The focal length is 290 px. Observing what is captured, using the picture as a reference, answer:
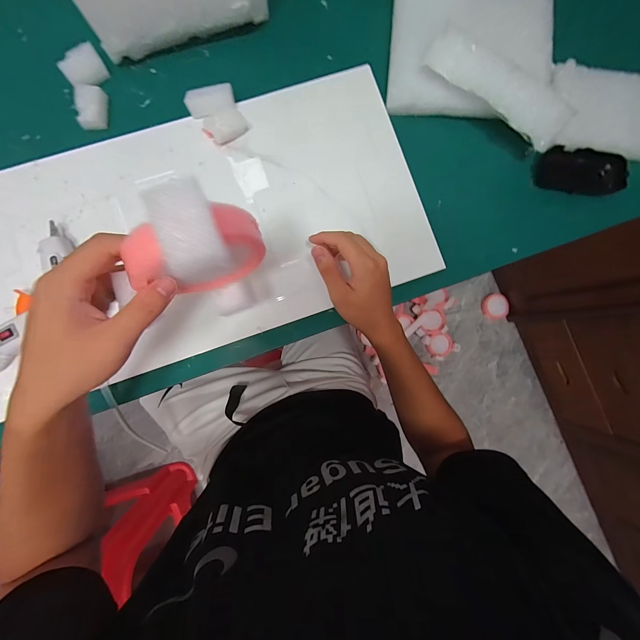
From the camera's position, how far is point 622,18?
0.56 metres

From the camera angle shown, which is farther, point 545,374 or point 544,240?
point 545,374

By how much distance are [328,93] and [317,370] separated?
43.0 cm

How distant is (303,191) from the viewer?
1.251 ft

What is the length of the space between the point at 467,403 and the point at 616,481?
1.573ft

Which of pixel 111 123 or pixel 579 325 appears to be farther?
pixel 579 325

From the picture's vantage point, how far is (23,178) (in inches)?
14.13

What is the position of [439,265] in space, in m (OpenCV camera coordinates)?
(0.159, -0.072, 0.386)

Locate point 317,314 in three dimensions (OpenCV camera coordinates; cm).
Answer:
(-0.3, -0.7, 37.4)

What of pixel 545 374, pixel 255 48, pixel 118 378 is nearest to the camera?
pixel 118 378

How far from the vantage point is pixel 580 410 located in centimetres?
101.4

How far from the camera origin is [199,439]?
1.683 feet

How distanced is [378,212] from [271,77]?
249 millimetres

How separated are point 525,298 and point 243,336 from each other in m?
1.17

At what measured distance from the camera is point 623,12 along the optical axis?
558 millimetres

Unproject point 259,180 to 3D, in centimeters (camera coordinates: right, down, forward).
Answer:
(-7.9, -18.2, 37.8)

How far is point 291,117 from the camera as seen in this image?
387 millimetres

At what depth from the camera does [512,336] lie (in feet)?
3.94

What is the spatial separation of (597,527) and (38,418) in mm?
1696

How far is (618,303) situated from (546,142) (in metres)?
0.73

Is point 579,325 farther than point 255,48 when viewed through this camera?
Yes

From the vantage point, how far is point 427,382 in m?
0.37

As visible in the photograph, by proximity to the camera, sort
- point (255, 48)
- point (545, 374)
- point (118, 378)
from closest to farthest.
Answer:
1. point (118, 378)
2. point (255, 48)
3. point (545, 374)
